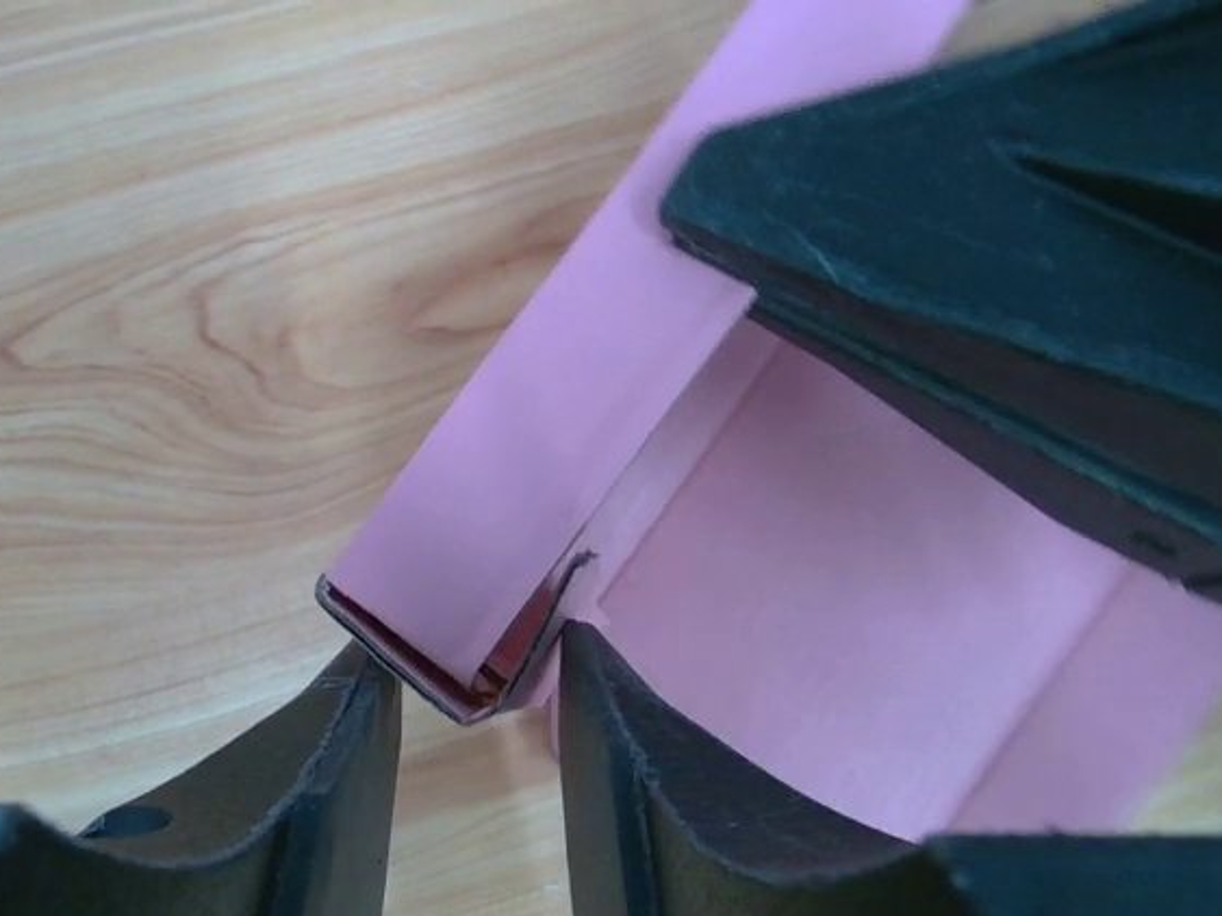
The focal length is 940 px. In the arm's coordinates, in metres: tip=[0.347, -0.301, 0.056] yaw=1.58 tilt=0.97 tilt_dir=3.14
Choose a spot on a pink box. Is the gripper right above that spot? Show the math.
Pink box: pixel (658, 487)
Where the gripper would land: (479, 639)
Offset right in the picture ~ 0.035 m
Offset up in the picture ~ 0.030 m
Picture right, in the arm's axes = (cos(yaw), sin(yaw)) = (cos(1.58), sin(1.58)) = (-0.009, 1.000)
Picture up, in the arm's axes = (-sin(yaw), cos(yaw)) = (-1.000, -0.009)
Move = offset right * picture right + offset up * picture up = 0.035 * (-0.009, 1.000) + 0.030 * (-1.000, -0.009) = (-0.030, 0.035) m
New position = tip + move = (0.347, -0.301) + (-0.030, 0.035) = (0.317, -0.266) m
Length of the move = sqrt((-0.030)**2 + 0.035**2) = 0.046 m
Lined up (within 0.02 m)? 0.046 >= 0.02, so no
